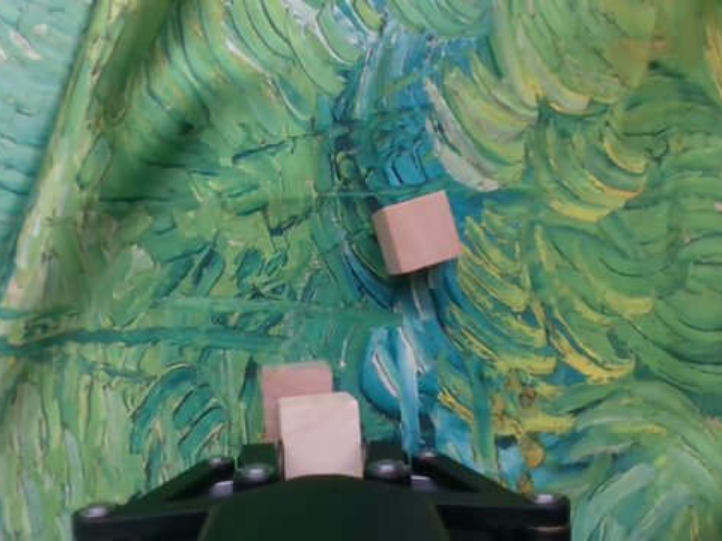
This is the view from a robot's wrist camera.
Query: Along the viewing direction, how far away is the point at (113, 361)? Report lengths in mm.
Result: 306 millimetres
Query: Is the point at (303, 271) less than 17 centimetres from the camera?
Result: no
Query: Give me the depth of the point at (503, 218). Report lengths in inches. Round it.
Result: 13 inches
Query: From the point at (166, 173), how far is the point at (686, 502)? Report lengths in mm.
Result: 295 millimetres
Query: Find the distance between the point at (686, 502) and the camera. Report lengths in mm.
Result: 340 millimetres
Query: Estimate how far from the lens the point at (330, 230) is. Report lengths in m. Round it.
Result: 0.32 metres
